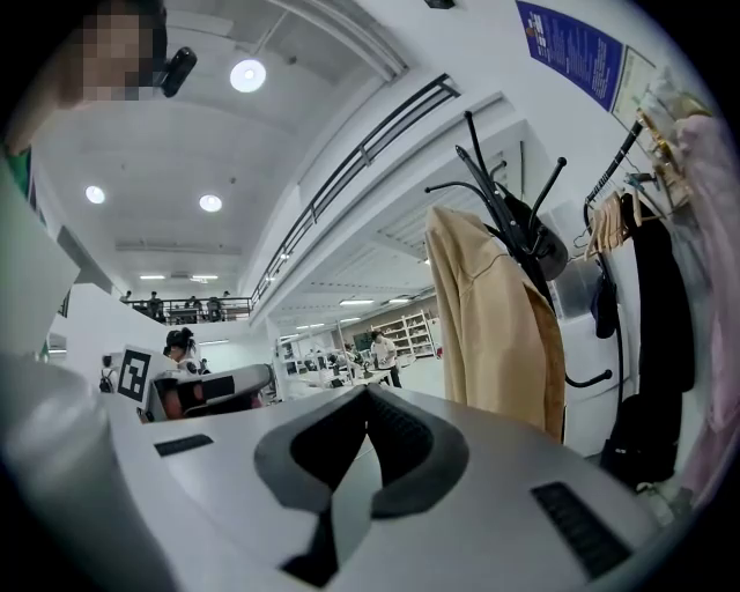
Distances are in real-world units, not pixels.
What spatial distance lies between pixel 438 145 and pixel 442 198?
0.876 m

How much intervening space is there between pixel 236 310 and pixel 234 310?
0.086m

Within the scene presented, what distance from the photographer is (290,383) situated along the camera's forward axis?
375.1cm

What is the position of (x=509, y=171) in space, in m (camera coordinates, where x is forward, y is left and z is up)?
(1.419, -1.593, 1.426)

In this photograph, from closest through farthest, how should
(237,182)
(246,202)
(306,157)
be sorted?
1. (306,157)
2. (237,182)
3. (246,202)

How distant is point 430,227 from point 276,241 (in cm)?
579.7

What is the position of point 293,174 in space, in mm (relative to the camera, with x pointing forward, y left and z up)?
(3241, 1711, 2731)

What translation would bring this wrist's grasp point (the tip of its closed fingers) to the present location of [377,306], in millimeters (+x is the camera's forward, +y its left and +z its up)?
(5281, -244, -279)

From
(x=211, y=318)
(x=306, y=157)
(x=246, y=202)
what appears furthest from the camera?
(x=211, y=318)

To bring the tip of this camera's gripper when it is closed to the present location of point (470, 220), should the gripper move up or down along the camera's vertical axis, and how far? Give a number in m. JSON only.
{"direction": "up", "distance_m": 0.205}

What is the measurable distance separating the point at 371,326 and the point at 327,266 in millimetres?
3573

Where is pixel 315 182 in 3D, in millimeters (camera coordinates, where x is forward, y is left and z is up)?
(2956, 1064, 2222)

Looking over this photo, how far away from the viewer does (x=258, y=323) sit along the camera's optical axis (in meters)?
4.588

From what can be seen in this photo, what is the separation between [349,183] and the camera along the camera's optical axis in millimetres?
2107

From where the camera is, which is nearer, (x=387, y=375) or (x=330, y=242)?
(x=330, y=242)

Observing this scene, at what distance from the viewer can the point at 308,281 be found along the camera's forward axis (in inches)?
106.15

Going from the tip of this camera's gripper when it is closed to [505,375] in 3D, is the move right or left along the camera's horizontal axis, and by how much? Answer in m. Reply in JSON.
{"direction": "right", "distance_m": 0.204}

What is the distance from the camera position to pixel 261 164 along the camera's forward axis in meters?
3.077

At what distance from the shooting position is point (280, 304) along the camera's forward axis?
11.419ft

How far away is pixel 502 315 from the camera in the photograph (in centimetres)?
22.5

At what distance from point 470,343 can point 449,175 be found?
5.016ft

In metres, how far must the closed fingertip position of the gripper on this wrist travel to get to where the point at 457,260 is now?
0.282

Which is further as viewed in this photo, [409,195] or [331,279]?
[331,279]

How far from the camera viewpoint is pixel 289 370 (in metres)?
3.932

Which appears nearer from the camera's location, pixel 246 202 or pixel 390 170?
pixel 390 170

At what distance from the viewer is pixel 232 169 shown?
289.3 centimetres

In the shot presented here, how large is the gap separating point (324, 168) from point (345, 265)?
1887 millimetres
